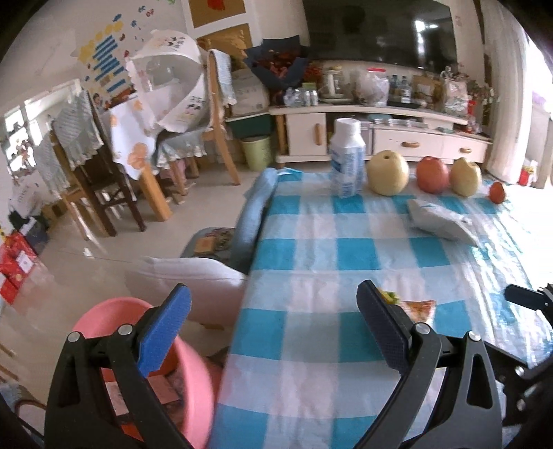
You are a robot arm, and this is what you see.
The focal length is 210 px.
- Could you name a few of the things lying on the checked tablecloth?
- A white bottle, some round fruits and a packet
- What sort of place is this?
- A lived-in home dining area
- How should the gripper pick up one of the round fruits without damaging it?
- Close the fingers slowly around its middle and use only light force so it doesn't bruise.
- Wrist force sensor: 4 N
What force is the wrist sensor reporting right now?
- The wrist sensor is reporting 4 N.
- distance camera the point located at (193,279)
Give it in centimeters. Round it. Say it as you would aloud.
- Twenty-six centimetres
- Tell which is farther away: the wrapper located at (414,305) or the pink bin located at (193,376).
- The wrapper
